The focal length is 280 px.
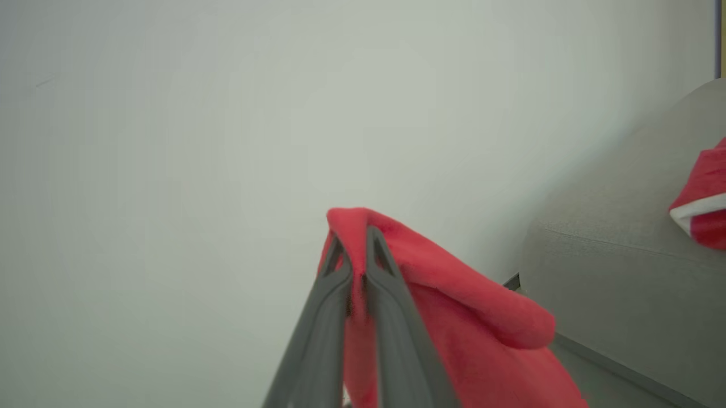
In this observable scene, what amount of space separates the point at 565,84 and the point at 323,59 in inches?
28.92

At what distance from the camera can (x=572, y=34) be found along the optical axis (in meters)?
0.770

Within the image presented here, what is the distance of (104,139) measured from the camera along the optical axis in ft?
1.387

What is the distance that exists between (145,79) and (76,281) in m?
0.357

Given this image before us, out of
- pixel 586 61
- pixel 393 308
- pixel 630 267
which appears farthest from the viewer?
pixel 586 61

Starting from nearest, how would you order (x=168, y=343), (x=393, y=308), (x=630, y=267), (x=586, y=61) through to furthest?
1. (x=393, y=308)
2. (x=630, y=267)
3. (x=168, y=343)
4. (x=586, y=61)

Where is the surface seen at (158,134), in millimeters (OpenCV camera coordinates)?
(-342, -116, 451)

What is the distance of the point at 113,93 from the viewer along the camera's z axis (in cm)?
41.1

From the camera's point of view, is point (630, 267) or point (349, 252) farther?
point (630, 267)

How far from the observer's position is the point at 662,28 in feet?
3.119

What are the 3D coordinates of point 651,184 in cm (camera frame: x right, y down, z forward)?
(50.7, -3.5, 46.4)

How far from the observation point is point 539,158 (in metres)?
0.809

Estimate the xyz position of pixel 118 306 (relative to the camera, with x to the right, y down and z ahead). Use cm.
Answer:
(-43.0, 18.1, 47.5)

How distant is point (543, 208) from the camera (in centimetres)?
58.3

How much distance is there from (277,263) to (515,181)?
0.672 m

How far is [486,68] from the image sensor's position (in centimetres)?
67.6

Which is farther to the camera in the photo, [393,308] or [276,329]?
[276,329]

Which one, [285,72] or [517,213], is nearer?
[285,72]

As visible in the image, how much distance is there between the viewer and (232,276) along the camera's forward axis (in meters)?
0.541

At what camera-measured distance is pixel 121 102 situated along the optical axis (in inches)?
16.47

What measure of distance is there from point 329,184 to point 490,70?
0.500 m

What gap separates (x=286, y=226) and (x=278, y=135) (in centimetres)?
17.9

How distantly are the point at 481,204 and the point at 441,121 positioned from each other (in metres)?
0.260
